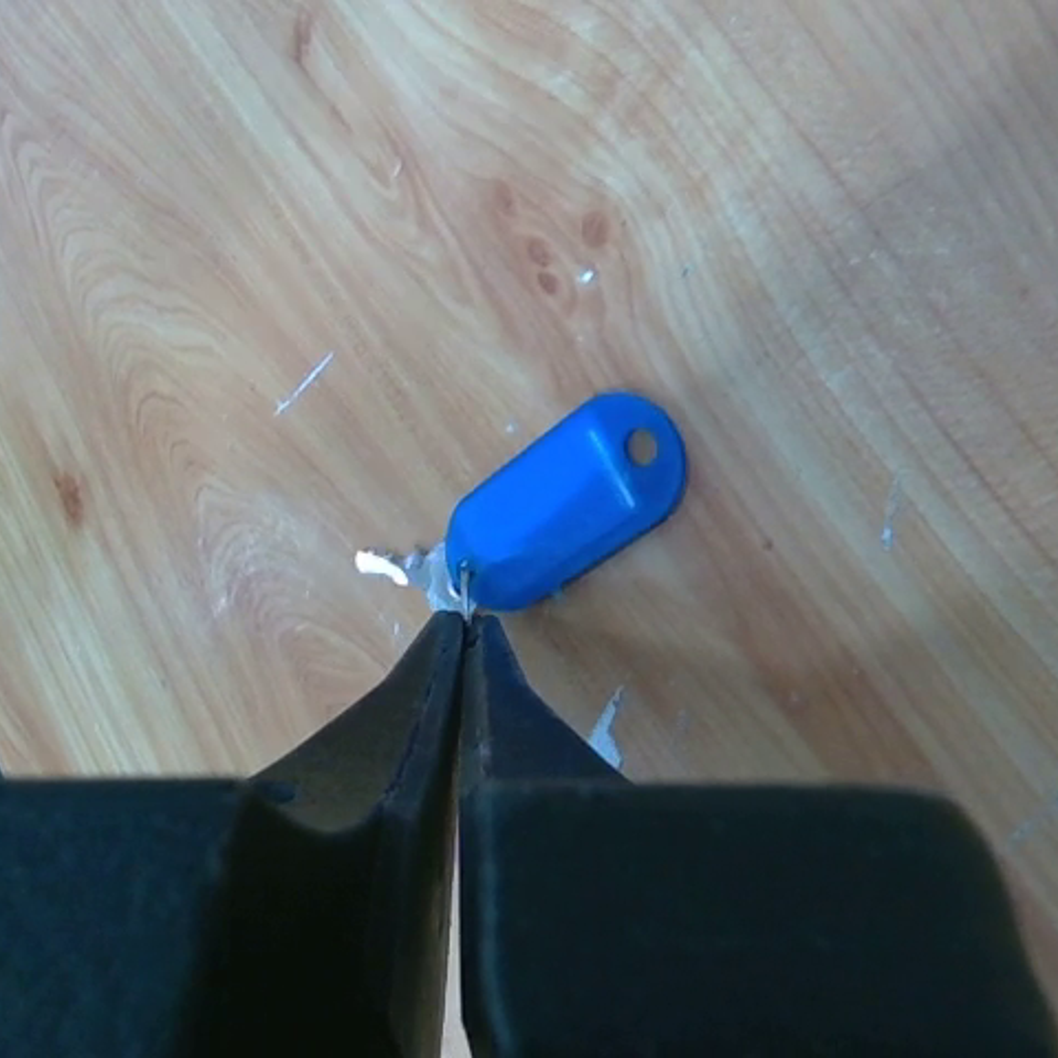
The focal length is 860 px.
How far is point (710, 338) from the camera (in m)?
0.125
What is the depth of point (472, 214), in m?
0.147
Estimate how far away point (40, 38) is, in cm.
21.9
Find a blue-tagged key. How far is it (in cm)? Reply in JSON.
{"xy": [600, 479], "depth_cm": 12.9}
